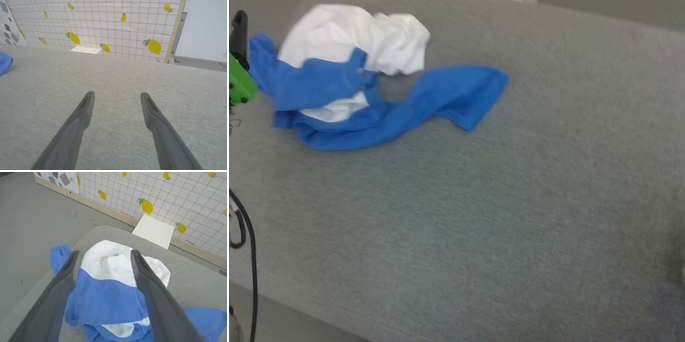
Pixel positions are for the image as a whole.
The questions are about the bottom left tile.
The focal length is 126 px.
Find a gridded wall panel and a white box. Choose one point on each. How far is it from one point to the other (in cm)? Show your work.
Gridded wall panel: at (193, 188), depth ≈ 62.9 cm
White box: at (153, 230), depth ≈ 77.5 cm
Difference in the image plane ≈ 25.0 cm
Depth difference = 77.5 − 62.9 = 14.6 cm
Distance = √(difference in the image plane² + depth difference²) = √(25.0² + 14.6²) = 29.0 cm
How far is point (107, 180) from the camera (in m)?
0.84
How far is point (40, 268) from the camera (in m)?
0.71
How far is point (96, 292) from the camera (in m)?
0.22
